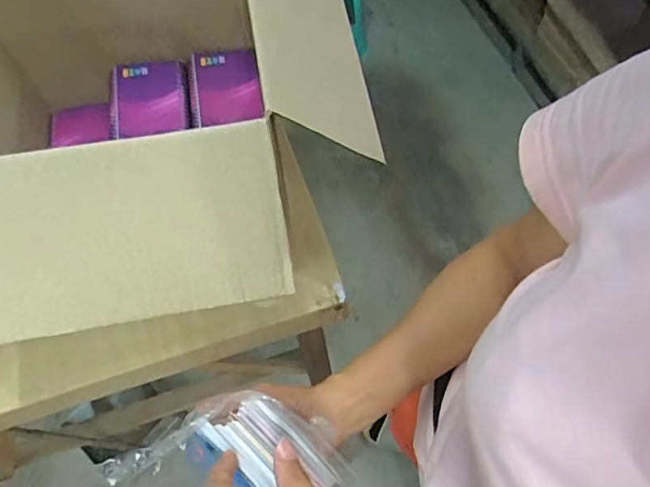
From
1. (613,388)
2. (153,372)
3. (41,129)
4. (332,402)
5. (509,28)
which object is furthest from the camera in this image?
(509,28)

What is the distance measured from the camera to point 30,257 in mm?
388

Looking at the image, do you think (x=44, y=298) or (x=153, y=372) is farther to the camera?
(x=153, y=372)

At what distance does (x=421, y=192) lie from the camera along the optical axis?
2.038 metres

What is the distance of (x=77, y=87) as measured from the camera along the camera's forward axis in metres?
0.685

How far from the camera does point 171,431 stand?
1386 millimetres

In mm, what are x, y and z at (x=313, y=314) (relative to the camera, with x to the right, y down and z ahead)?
(-15, 92, 644)

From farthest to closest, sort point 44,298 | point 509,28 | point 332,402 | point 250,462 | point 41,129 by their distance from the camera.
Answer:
point 509,28, point 41,129, point 332,402, point 44,298, point 250,462

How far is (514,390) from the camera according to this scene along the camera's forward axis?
238 mm

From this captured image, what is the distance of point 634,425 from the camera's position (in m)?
0.195

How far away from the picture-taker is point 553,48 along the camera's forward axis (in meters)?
2.033

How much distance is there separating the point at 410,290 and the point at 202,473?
107.1cm

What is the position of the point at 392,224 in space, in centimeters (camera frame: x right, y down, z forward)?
(27.7, -7.5, 204.3)

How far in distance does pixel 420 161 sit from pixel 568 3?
80.4 cm

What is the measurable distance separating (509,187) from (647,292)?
6.611ft

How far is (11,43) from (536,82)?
1.987 m

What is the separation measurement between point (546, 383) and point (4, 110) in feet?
2.309

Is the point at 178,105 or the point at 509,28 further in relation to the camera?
the point at 509,28

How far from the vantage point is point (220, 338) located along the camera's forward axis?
2.061 ft

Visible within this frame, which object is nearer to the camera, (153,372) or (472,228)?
(153,372)

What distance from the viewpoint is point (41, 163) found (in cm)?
37.9

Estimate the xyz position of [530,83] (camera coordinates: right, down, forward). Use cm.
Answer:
(86.4, -67.0, 210.1)

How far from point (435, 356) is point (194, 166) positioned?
0.836 feet
